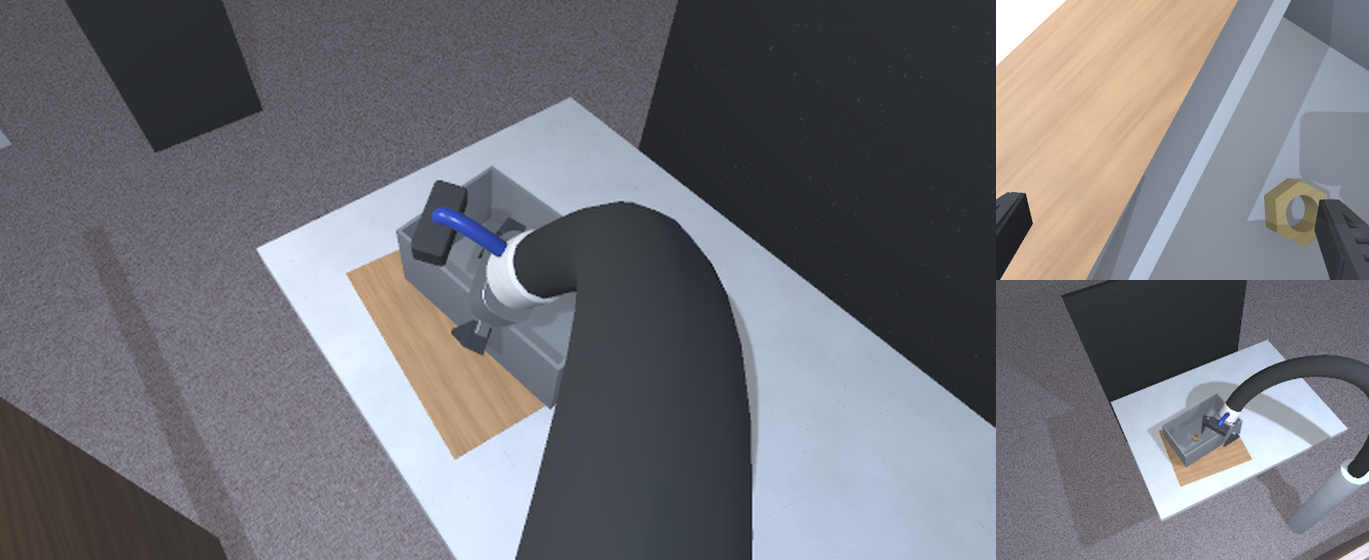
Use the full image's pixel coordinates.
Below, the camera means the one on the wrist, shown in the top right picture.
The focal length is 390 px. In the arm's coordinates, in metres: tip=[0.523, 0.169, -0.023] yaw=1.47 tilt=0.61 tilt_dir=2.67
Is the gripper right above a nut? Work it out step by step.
Nut: at (1279, 203)
Where the gripper would land if lowered straight down: (1146, 184)
Offset right in the picture ≈ 0.059 m
Offset up in the picture ≈ -0.006 m
Picture right, in the arm's axes = (cos(yaw), sin(yaw)) = (cos(1.47), sin(1.47)) = (0.101, 0.995)
Picture up, in the arm's axes = (-sin(yaw), cos(yaw)) = (-0.995, 0.101)
Move = offset right × picture right + offset up × picture up = 0.059 × (0.101, 0.995) + (-0.006) × (-0.995, 0.101) = (0.012, 0.058) m
Target = tip + move = (0.523, 0.169) + (0.012, 0.058) = (0.535, 0.227) m
Distance to move = √(0.012² + 0.058²) = 0.059 m
Lined up (within 0.02 m)? 0.059 ≥ 0.02, so no
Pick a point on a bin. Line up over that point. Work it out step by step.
Bin: at (1311, 119)
Where the gripper would land if lowered straight down: (1146, 184)
Offset right in the picture ≈ 0.082 m
Offset up in the picture ≈ 0.033 m
Picture right, in the arm's axes = (cos(yaw), sin(yaw)) = (cos(1.47), sin(1.47)) = (0.101, 0.995)
Picture up, in the arm's axes = (-sin(yaw), cos(yaw)) = (-0.995, 0.101)
Move = offset right × picture right + offset up × picture up = 0.082 × (0.101, 0.995) + 0.033 × (-0.995, 0.101) = (-0.025, 0.085) m
Target = tip + move = (0.523, 0.169) + (-0.025, 0.085) = (0.498, 0.254) m
Distance to move = √((-0.025)² + 0.085²) = 0.089 m
Lined up already (within 0.02 m)? 0.089 ≥ 0.02, so no
